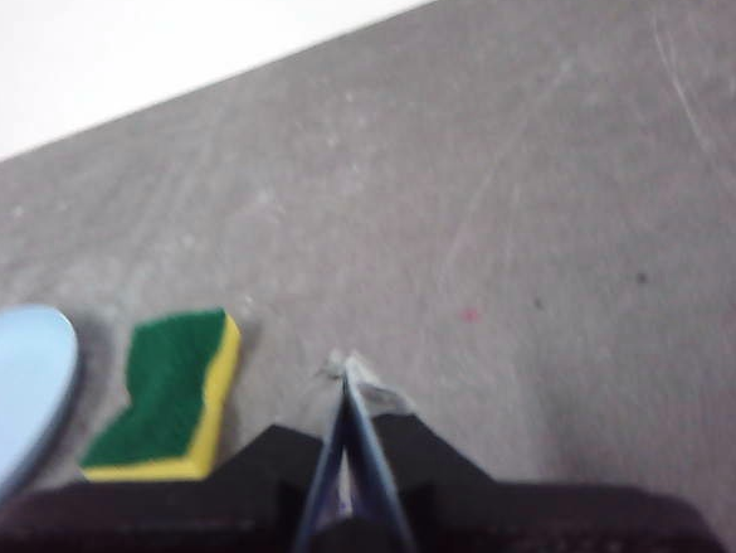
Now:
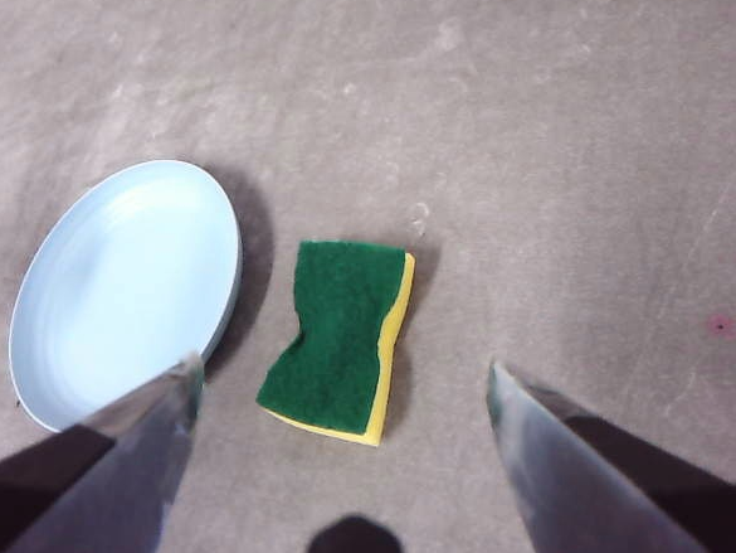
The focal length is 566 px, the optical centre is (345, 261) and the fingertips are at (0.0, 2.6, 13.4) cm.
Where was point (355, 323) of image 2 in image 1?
[180, 373]
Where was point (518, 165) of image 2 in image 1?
[319, 257]
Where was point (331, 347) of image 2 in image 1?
[158, 397]
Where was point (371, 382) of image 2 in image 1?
[193, 413]
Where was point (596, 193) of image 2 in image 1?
[375, 261]
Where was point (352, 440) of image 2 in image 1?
[172, 471]
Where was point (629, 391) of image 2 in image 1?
[413, 374]
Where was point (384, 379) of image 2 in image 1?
[208, 418]
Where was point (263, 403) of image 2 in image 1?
[84, 462]
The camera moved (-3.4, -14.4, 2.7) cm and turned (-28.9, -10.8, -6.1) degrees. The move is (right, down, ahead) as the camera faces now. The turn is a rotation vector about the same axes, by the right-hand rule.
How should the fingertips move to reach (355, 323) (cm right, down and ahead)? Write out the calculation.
Same point in image 1: (180, 373)
Lens distortion: small
Without the rotation = (180, 373) rotated by (28.9, 10.8, 6.1) degrees = (294, 68)
Shift in y = 68 - 323 = -255 px
Pixels from centre = 68 - 261 = -193 px
Depth = (focal length * move down - pixels from centre * move ahead) / shift = (566 * (-14.4) - (-193) * 2.7) / (-255) = (-8150.4 - (-521.1)) / (-255) = -7629.3 / (-255) = 29.9 cm
Right of the camera = (x - centre x) * depth / focal length = (355 - 345) * 29.9 / 566 = 0.5 cm
Down from the camera = (y - centre y) * depth / focal length = (323 - 261) * 29.9 / 566 = 3.3 cm
From the fingertips = (right, down, depth) - fingertips = (0.5, 3.3, 29.9) - (0.0, 2.6, 13.4) = (0.5, 0.7, 16.5) cm
Would the fingertips close on that exact spot? no
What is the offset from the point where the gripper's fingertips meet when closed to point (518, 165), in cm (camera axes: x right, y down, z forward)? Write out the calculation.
Same point in image 1: (319, 257)
Lens distortion: small
Without the rotation = (319, 257) rotated by (28.9, 10.8, 6.1) degrees = (451, -56)
Shift in y = -56 - 165 = -221 px
Pixels from centre = -56 - 261 = -317 px
Depth = (focal length * move down - pixels from centre * move ahead) / shift = (566 * (-14.4) - (-317) * 2.7) / (-221) = (-8150.4 - (-855.9)) / (-221) = -7294.5 / (-221) = 33.0 cm
Right of the camera = (x - centre x) * depth / focal length = (518 - 345) * 33.0 / 566 = 10.1 cm
Down from the camera = (y - centre y) * depth / focal length = (165 - 261) * 33.0 / 566 = -5.6 cm
From the fingertips = (right, down, depth) - fingertips = (10.1, -5.6, 33.0) - (0.0, 2.6, 13.4) = (10.1, -8.2, 19.6) cm
Would the fingertips close on that exact spot? no
